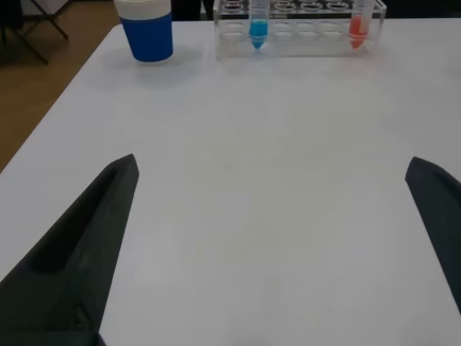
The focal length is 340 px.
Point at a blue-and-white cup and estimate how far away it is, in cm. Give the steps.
Position in the image: (143, 5)
Edge pixels: (123, 27), (171, 24)
Apparent span = sqrt((171 - 123)^2 + (27 - 24)^2) = 48 px
Real span ≈ 6.3 cm
Depth = focal length * real span / apparent span = 340 * 6.3 / 48 = 44.6 cm
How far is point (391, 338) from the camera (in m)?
0.22
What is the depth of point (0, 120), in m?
1.69
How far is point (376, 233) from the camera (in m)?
0.28
